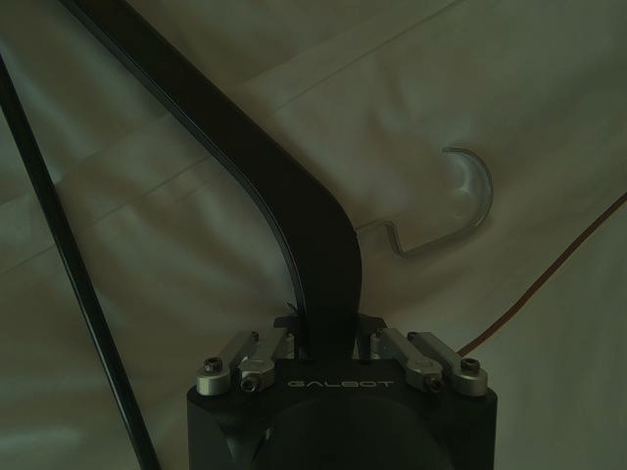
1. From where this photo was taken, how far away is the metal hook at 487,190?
That's 23.7 cm.
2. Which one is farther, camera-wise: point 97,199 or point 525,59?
That would be point 525,59.
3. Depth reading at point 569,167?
That's 25.9 cm.
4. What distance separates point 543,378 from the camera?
It's 25.9 cm away.
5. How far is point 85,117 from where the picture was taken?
Depth: 18.0 cm.
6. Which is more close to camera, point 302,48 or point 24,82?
Point 24,82 is nearer the lens.
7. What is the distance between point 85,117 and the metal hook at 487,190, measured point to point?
Approximately 22.5 cm.
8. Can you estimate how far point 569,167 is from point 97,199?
About 29.0 cm.
